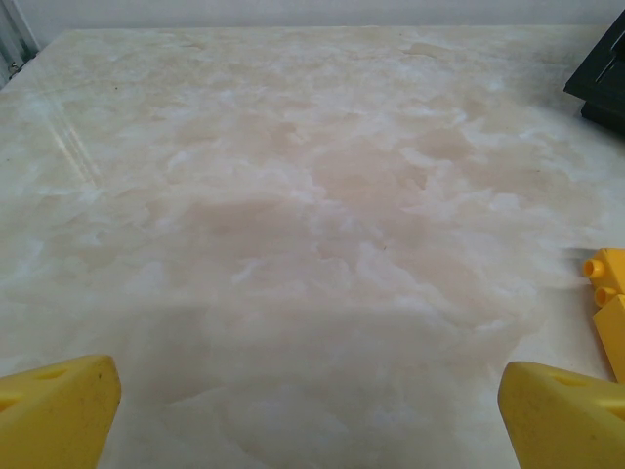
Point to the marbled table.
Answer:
[312, 244]

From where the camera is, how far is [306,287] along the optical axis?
18.8cm

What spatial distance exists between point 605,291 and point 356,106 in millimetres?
200

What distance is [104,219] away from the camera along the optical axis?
221 mm

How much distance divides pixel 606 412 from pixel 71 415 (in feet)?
0.33

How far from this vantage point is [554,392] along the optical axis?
7.5 cm

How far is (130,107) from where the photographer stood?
0.981 ft

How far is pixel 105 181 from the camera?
0.24m

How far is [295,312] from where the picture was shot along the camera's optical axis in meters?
0.18

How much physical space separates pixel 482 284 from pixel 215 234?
0.462 feet

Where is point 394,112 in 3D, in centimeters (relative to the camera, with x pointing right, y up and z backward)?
(6.6, 9.3, -28.6)

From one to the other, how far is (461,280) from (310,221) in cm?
8.5

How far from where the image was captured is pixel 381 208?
0.22 meters

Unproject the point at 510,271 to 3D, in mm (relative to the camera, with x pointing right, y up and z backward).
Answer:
(103, -17, -192)

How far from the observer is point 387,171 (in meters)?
0.24

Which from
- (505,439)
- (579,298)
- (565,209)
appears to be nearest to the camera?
(505,439)

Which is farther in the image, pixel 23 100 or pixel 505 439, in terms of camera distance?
pixel 23 100

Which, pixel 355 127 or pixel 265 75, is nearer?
pixel 355 127
